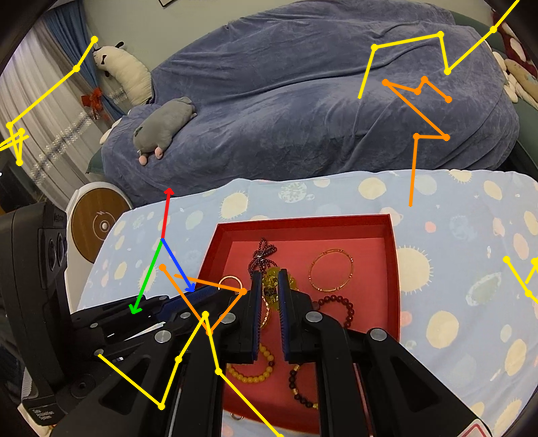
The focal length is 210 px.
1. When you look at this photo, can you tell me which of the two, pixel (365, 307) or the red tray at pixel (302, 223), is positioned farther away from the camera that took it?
It's the red tray at pixel (302, 223).
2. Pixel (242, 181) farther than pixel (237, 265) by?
Roughly 4.6 inches farther from the camera.
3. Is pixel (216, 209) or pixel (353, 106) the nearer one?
Pixel (216, 209) is closer to the camera.
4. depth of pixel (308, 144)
Around 28.0 inches.
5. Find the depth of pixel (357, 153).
I'd estimate 27.5 inches.
